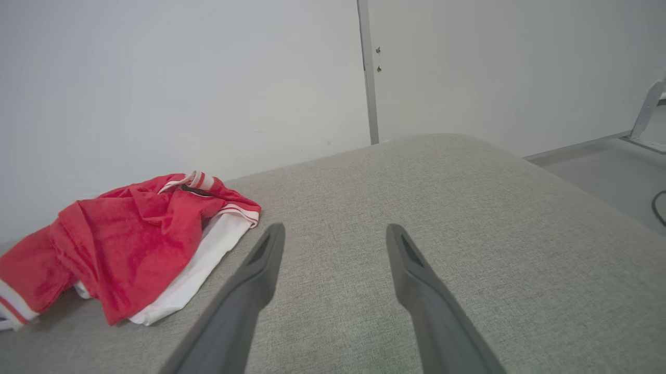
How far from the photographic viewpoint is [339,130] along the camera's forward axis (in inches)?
23.37

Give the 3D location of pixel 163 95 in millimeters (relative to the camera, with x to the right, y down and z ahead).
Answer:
(-318, -173, 485)

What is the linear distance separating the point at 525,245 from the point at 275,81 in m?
0.48

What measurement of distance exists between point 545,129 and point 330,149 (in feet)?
2.26

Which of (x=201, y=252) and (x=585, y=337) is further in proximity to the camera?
(x=201, y=252)

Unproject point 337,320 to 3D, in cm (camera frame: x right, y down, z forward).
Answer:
(0.5, 9.5, 18.2)

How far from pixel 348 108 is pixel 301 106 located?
4.12 inches

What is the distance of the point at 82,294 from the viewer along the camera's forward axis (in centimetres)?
22.9

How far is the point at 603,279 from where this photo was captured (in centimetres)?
17.7

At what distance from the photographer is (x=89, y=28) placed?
1.343ft

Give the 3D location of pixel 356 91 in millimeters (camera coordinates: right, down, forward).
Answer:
(56, -207, 560)

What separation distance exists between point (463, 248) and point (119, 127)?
24.25 inches

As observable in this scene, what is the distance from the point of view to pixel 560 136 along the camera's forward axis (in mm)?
800

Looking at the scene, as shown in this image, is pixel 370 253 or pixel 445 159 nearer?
pixel 370 253

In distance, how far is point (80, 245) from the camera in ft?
0.69

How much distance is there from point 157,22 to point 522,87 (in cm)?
85.8

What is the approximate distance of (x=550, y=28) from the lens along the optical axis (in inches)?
24.50

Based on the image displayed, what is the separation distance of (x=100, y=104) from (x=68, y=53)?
0.09 m

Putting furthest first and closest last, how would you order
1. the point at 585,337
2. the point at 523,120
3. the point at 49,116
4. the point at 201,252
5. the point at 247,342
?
the point at 523,120, the point at 49,116, the point at 201,252, the point at 585,337, the point at 247,342

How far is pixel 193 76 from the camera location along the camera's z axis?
0.48 meters

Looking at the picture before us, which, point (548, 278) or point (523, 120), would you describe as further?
point (523, 120)

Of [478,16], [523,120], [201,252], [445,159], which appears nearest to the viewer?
[201,252]

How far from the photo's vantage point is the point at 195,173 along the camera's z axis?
256 mm
